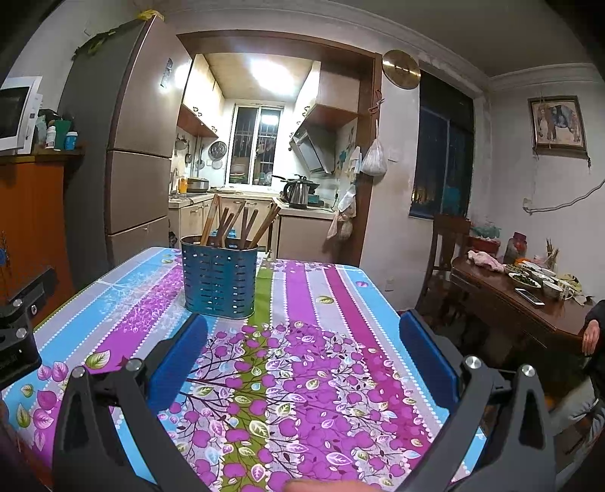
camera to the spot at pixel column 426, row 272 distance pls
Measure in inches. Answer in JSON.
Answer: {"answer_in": 71.2}
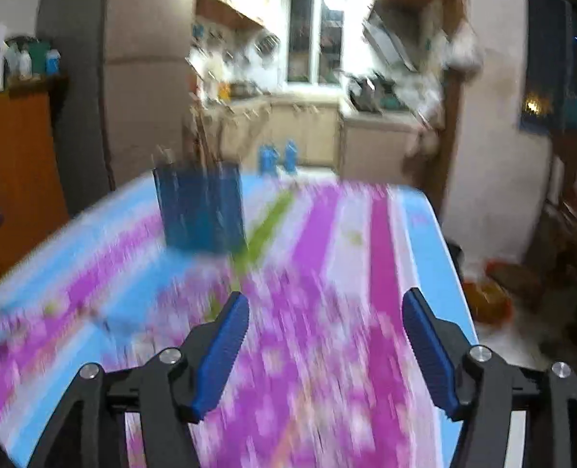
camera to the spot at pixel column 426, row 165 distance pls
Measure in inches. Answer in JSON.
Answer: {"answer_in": 62.7}
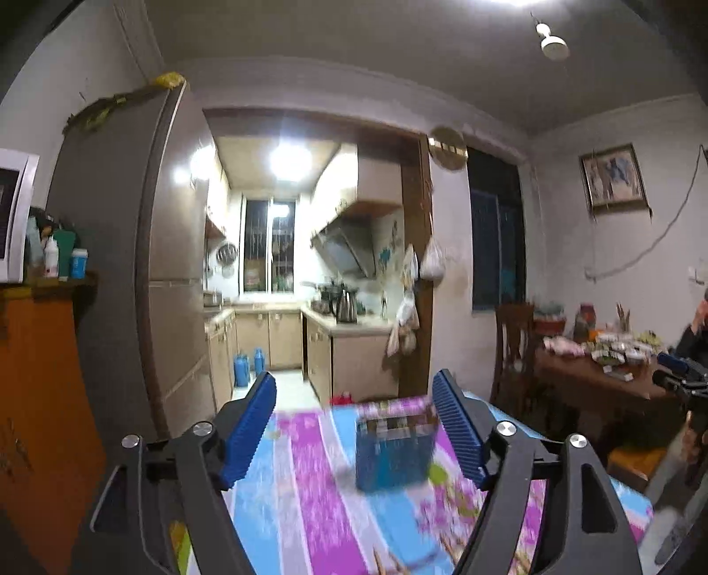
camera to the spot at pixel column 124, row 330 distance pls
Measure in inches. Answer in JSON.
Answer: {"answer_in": 23.7}
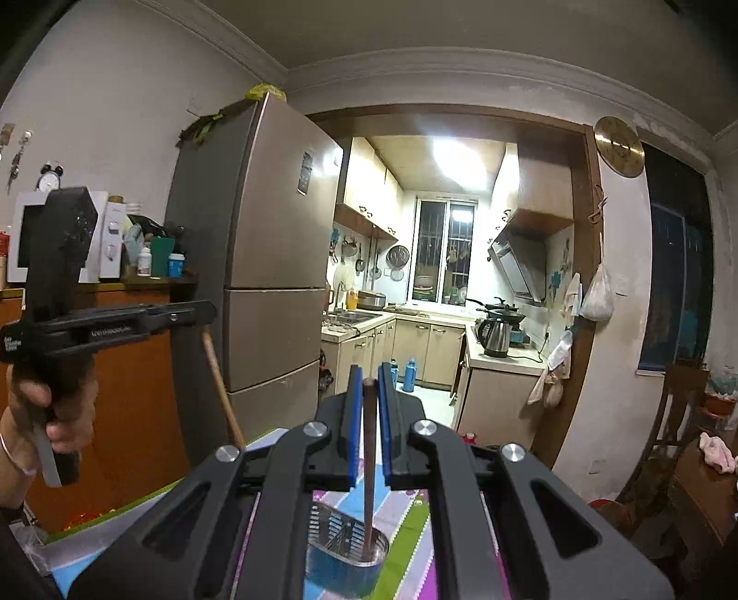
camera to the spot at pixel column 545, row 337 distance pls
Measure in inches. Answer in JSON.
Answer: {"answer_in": 67.8}
